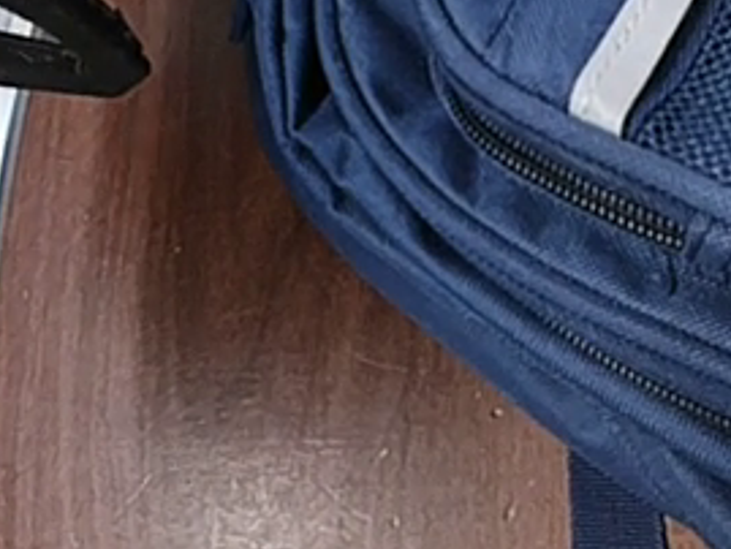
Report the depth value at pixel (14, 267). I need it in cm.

27.2 cm

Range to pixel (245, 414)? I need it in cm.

24.0 cm

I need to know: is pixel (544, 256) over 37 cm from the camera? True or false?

False

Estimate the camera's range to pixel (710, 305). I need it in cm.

14.5 cm

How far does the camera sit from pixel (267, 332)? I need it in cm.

24.5 cm

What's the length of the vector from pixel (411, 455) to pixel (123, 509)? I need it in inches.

3.2 in

